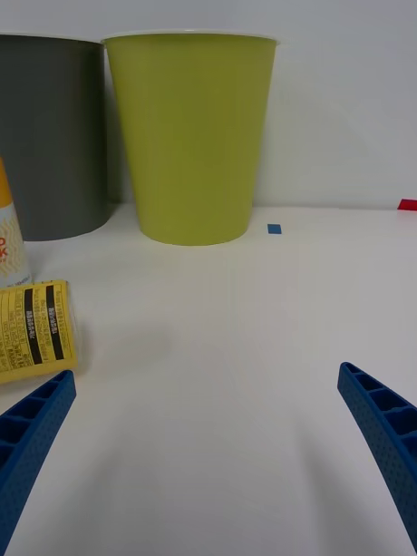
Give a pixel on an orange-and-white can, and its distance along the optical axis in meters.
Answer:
[4, 224], 0.311 meters

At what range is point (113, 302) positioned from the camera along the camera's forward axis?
1.112ft

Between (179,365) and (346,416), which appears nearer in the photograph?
(346,416)

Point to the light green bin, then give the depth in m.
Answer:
(192, 137), 0.383 m

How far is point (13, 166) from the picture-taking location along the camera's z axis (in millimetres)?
406

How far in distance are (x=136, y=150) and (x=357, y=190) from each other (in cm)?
37.2

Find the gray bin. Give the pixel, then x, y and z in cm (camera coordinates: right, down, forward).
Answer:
(46,137), at (-18.4, -16.0, 40.0)

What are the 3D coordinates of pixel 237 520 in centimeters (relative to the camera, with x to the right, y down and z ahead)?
(1.4, 11.8, 17.3)

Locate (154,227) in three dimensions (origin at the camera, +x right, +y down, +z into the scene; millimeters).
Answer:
(-70, -66, 460)

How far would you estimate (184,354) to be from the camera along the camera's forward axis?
0.277m

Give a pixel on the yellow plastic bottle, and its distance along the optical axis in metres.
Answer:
[32,331], 0.221 metres

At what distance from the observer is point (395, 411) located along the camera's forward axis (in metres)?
0.112

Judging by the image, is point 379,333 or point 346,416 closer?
point 346,416

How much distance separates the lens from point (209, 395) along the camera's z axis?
24.1 centimetres

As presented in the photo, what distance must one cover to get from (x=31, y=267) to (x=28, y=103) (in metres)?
0.176

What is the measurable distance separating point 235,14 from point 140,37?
0.208 m

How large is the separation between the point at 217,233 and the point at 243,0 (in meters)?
0.313

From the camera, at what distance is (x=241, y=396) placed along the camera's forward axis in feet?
0.789

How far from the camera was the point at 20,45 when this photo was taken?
34.3 cm

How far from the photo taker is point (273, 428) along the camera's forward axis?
0.717ft

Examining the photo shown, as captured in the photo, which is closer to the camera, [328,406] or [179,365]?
[328,406]
